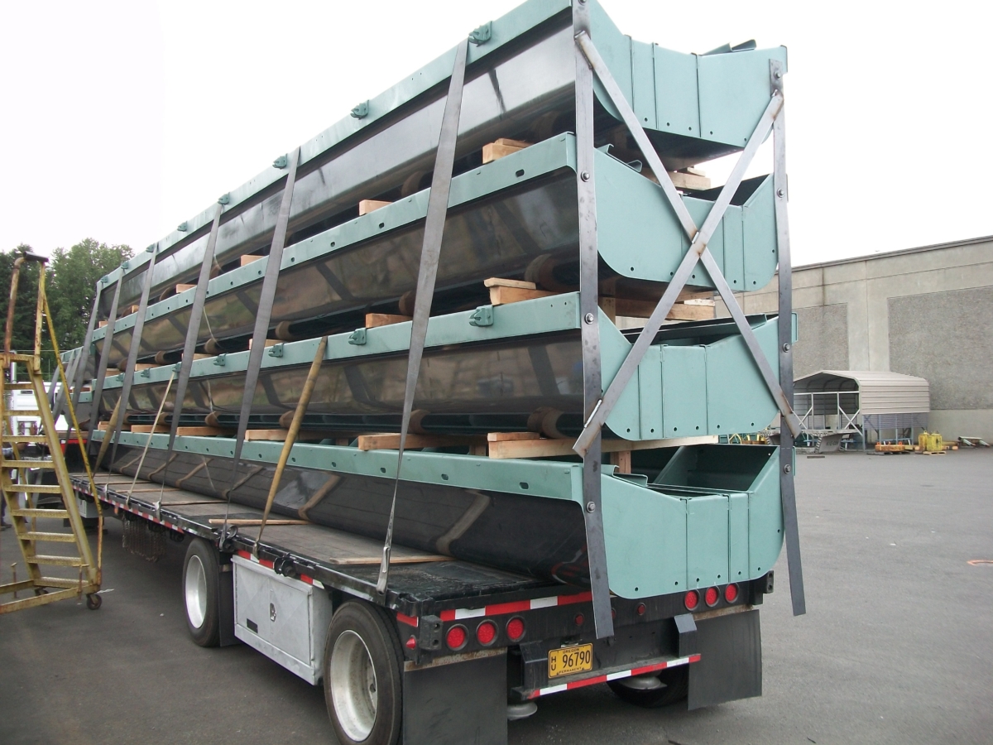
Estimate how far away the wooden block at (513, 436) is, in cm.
485.6
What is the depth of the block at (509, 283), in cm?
476.1
